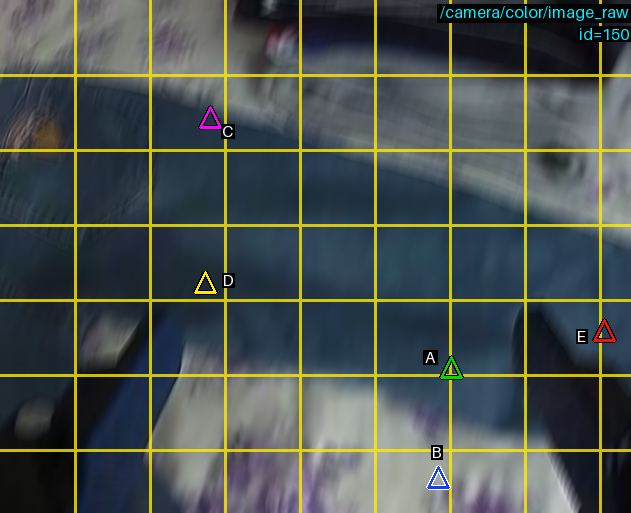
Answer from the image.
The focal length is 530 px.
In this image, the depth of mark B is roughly 20.9 centimeters.
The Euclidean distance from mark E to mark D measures 20.1 centimeters.
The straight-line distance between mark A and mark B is 5.2 centimeters.
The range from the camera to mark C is 32.4 centimeters.
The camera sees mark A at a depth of 23.4 centimeters.
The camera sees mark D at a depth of 26.2 centimeters.
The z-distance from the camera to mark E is 23.3 centimeters.
